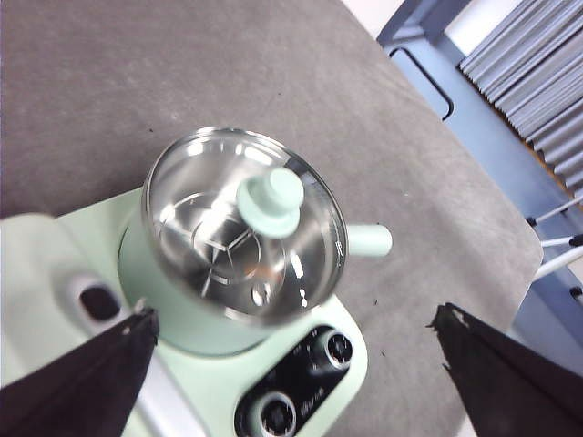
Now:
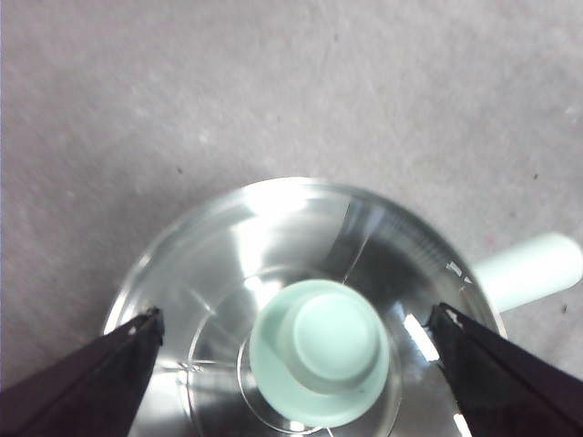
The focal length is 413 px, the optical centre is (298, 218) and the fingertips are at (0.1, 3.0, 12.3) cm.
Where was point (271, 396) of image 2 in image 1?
[245, 214]
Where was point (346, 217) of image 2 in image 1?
[286, 168]
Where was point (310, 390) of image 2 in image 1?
[265, 215]
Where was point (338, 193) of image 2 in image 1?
[285, 153]
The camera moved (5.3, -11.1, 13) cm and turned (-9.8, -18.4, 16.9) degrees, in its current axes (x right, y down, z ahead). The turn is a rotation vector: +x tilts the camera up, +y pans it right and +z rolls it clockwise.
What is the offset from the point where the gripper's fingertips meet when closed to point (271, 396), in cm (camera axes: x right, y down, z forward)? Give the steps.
Same point in image 1: (245, 214)
Lens distortion: small
With the camera's turn undone = (245, 214) rotated by (9.8, 18.4, -16.9) degrees = (368, 139)
Disparity in y = 139 - 396 = -257 px
Pixels from centre = 139 - 218 = -79 px
Depth = (focal length * move down - pixels from centre * move ahead) / disparity = (413 * (-11.1) - (-79) * 13) / (-257) = (-4584.3 - (-1027)) / (-257) = -3557.3 / (-257) = 13.8 cm
Right of the camera = (x - centre x) * depth / focal length = (271 - 298) * 13.8 / 413 = -0.9 cm
Down from the camera = (y - centre y) * depth / focal length = (396 - 218) * 13.8 / 413 = 5.9 cm
Offset = (right, down, depth) - fingertips = (-0.9, 5.9, 13.8) - (0.1, 3.0, 12.3) = (-1.0, 2.9, 1.5) cm
Between the fingers? no
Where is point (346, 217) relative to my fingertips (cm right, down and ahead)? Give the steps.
Same point in image 1: (286, 168)
Lens distortion: small
With the camera's turn undone = (286, 168) rotated by (9.8, 18.4, -16.9) degrees = (396, 77)
Disparity in y = 77 - 217 = -140 px
Pixels from centre = 77 - 218 = -141 px
Depth = (focal length * move down - pixels from centre * move ahead) / disparity = (413 * (-11.1) - (-141) * 13) / (-140) = (-4584.3 - (-1833)) / (-140) = -2751.3 / (-140) = 19.7 cm
Right of the camera = (x - centre x) * depth / focal length = (346 - 298) * 19.7 / 413 = 2.3 cm
Down from the camera = (y - centre y) * depth / focal length = (217 - 218) * 19.7 / 413 = 0.0 cm
Offset = (right, down, depth) - fingertips = (2.3, 0.0, 19.7) - (0.1, 3.0, 12.3) = (2.2, -3.0, 7.4) cm
Between the fingers? no
